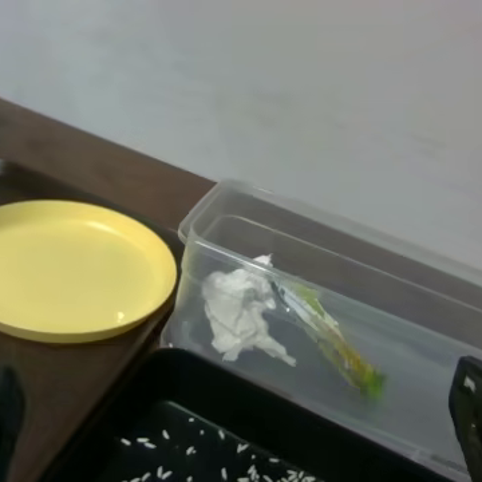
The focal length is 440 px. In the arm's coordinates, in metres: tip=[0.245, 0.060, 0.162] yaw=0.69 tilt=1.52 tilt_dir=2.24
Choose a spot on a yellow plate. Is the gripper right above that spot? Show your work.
Yellow plate: pixel (58, 269)
Spot straight below the gripper: below the picture
Gap right in the picture ~ -0.113 m
Gap up in the picture ~ 0.249 m
Picture right, in the arm's axes = (cos(yaw), sin(yaw)) = (cos(0.69), sin(0.69)) = (0.771, 0.637)
Picture up, in the arm's axes = (-sin(yaw), cos(yaw)) = (-0.637, 0.771)
Move = gap right * picture right + gap up * picture up = -0.113 * (0.771, 0.637) + 0.249 * (-0.637, 0.771) = (-0.246, 0.120) m
New position = tip + move = (0.245, 0.060) + (-0.246, 0.120) = (-0.001, 0.180) m
Distance to move = sqrt((-0.246)**2 + 0.120**2) = 0.274 m
Lined up (within 0.02 m)? 0.274 >= 0.02, so no
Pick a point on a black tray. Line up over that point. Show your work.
Black tray: pixel (180, 388)
Spot straight below the gripper: below the picture
Gap right in the picture ~ 0.004 m
Gap up in the picture ~ 0.141 m
Picture right, in the arm's axes = (cos(yaw), sin(yaw)) = (cos(0.69), sin(0.69)) = (0.771, 0.637)
Picture up, in the arm's axes = (-sin(yaw), cos(yaw)) = (-0.637, 0.771)
Move = gap right * picture right + gap up * picture up = 0.004 * (0.771, 0.637) + 0.141 * (-0.637, 0.771) = (-0.087, 0.111) m
New position = tip + move = (0.245, 0.060) + (-0.087, 0.111) = (0.158, 0.171) m
Distance to move = sqrt((-0.087)**2 + 0.111**2) = 0.141 m
Lined up before moving (within 0.02 m)? 0.141 >= 0.02, so no
